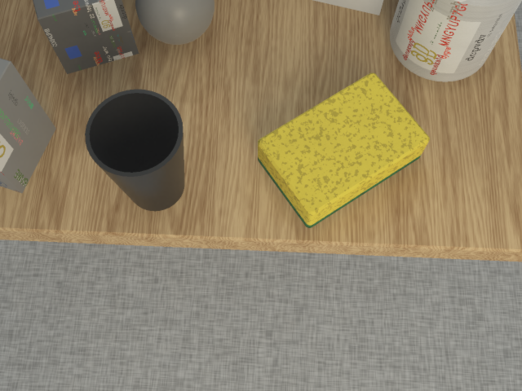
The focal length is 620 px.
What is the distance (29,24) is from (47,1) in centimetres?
9.7

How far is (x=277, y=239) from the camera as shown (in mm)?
485

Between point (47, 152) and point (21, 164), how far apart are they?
0.033 meters

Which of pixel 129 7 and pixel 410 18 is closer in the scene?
pixel 410 18

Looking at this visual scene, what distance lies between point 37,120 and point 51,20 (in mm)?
77

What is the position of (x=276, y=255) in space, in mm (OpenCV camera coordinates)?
(30, 114, 1178)

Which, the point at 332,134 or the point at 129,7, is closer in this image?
the point at 332,134

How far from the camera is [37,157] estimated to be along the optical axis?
505 millimetres

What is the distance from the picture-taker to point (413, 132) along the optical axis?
480 millimetres

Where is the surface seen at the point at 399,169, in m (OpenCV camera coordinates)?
(0.112, -0.021, 0.500)

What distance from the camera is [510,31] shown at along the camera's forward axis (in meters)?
0.555

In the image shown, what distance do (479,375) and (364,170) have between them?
778mm

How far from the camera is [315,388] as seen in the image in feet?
3.574

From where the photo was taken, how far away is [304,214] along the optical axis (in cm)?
47.0

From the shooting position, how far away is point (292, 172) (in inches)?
18.44

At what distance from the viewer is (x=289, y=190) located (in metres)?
0.471

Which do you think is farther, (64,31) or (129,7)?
(129,7)

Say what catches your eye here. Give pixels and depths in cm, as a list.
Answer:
- sponge [341, 149]: 47.5 cm
